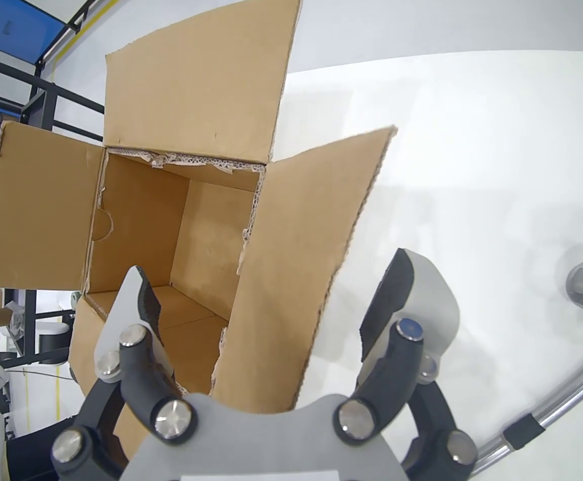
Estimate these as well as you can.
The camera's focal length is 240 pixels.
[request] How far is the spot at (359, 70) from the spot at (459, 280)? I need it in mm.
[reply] About 288 mm.
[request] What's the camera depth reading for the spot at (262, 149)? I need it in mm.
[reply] Roughly 188 mm.
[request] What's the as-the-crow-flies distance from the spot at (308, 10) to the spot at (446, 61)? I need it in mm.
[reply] Just about 1193 mm.
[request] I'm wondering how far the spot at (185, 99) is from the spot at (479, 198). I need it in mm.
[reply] Around 311 mm.
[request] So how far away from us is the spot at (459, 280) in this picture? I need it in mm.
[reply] It's roughly 265 mm from the lens.
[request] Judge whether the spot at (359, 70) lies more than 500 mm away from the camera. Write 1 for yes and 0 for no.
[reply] 0
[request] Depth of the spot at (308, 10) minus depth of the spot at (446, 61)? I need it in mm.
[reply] 824 mm.
